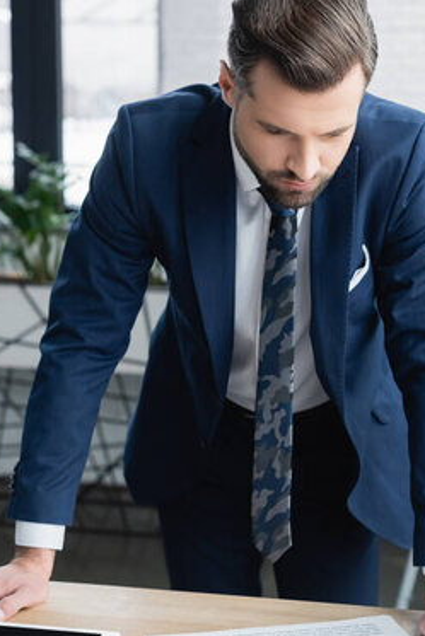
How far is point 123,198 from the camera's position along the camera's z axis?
1.45 metres

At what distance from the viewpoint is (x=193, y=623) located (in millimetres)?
1297

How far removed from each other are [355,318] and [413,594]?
6.24ft

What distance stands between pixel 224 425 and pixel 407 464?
0.26 m

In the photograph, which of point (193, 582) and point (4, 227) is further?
point (4, 227)

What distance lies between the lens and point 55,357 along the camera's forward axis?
147cm

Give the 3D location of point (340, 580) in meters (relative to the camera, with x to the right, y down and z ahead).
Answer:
(0.18, 0.37, 1.66)

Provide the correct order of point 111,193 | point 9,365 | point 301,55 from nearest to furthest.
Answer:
point 301,55 → point 111,193 → point 9,365

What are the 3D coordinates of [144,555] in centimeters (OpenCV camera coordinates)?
(-20, 70, 347)

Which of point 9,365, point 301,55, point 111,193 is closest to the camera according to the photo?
point 301,55

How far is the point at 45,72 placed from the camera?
4015 millimetres

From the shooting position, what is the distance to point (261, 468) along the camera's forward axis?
61.6 inches

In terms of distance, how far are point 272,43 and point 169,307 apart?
22.4 inches

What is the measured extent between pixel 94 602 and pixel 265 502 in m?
0.31

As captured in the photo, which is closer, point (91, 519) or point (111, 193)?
point (111, 193)

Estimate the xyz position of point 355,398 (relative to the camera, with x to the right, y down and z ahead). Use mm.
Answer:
(188, 105, 1543)

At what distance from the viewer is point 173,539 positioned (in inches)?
67.4

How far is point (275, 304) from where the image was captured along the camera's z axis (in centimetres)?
146

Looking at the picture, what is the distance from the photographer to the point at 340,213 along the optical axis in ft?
4.65

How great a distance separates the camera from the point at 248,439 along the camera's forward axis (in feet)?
5.37

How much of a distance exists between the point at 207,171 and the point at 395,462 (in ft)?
1.56

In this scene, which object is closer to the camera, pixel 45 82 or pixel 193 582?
pixel 193 582

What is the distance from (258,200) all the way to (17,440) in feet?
9.22
